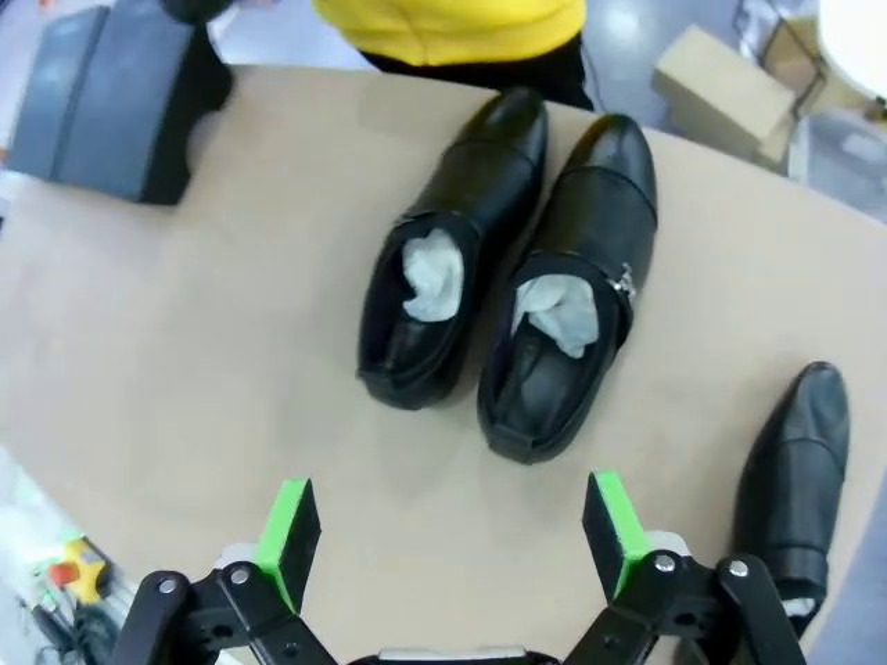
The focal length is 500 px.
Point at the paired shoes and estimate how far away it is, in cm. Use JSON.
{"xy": [555, 220], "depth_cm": 32.3}
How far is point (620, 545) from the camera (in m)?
0.100
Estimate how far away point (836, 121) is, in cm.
106.6
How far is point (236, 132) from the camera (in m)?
0.482
